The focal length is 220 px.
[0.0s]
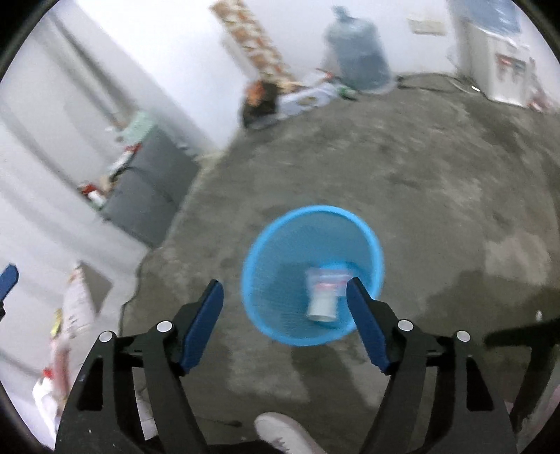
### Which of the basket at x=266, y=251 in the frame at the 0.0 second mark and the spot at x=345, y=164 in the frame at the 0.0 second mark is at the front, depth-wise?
The basket at x=266, y=251 in the frame at the 0.0 second mark.

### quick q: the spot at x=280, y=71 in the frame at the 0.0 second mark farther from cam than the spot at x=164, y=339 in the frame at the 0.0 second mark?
Yes.

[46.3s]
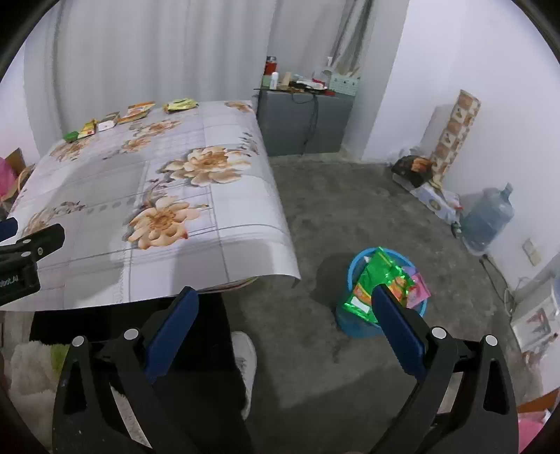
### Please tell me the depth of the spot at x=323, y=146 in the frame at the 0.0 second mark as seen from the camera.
89.4 cm.

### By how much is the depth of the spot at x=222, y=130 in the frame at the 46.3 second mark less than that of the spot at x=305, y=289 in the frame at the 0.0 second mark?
20.9 cm.

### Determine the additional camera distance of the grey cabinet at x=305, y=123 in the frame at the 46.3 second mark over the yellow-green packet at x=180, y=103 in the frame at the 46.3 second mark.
71.1 cm.

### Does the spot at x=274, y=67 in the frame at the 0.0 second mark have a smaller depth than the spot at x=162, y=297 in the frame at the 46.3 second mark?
No.

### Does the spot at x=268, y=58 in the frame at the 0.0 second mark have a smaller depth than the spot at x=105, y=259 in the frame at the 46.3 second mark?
No.

